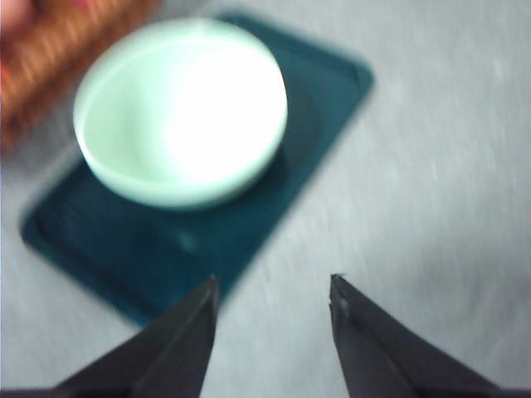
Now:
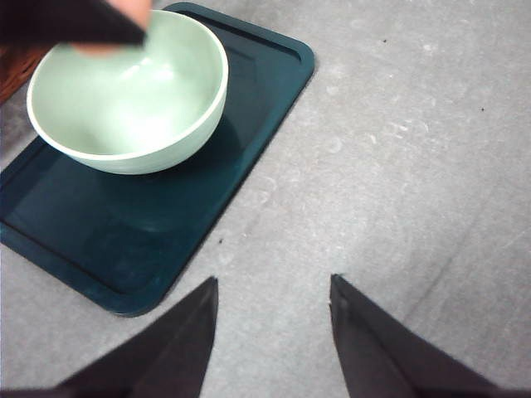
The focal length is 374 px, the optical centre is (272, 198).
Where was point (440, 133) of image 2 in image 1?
[507, 165]
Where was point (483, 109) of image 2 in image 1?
out of view
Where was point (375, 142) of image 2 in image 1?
[435, 172]
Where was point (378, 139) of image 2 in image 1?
[439, 169]
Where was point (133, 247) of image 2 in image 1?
[178, 276]
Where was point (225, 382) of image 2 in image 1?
out of view
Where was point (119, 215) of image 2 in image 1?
[163, 241]
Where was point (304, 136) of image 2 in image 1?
[356, 161]
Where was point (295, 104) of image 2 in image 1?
[348, 124]
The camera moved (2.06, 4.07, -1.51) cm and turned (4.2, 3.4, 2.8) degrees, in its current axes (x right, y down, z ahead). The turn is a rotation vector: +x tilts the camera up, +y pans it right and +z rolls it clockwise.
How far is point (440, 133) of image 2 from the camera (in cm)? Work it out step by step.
Same point in image 1: (507, 165)
Lens distortion: small
With the camera's turn undone = (507, 165) rotated by (-4.2, -3.4, -2.8) degrees = (475, 183)
Shift in y = 183 − 133 = 50 px
Pixels from centre = 183 − 198 = -15 px
Depth = (focal length × move down − pixels from centre × move ahead) / shift = (374 × 4.07 − (-15) × (-1.51)) / 50 = (1522.18 − 22.65) / 50 = 1499.53 / 50 = 30.0 cm
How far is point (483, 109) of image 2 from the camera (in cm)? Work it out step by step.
Same point in image 1: out of view, so can't triangulate
Depth by eye ≈ 31.2 cm
